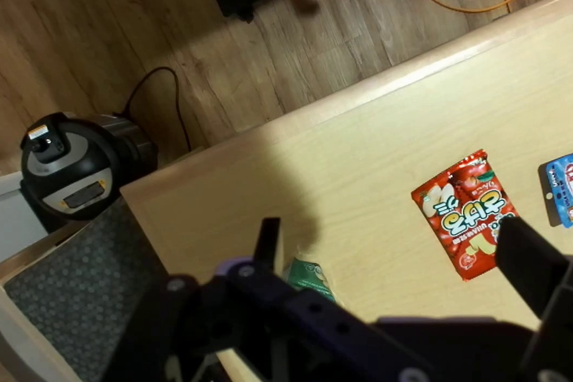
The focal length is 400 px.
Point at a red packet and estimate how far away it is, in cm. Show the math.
Location: (461, 199)
Endpoints: (438, 238), (506, 196)
Apparent size = √((506 - 438)² + (238 - 196)²) = 80 px
Physical size ≈ 9.5 cm
Distance from the camera = focal length × physical size / apparent size = 400 × 9.5 / 80 = 47.5 cm
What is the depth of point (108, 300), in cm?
85.2
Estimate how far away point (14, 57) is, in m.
1.168
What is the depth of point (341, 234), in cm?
51.0
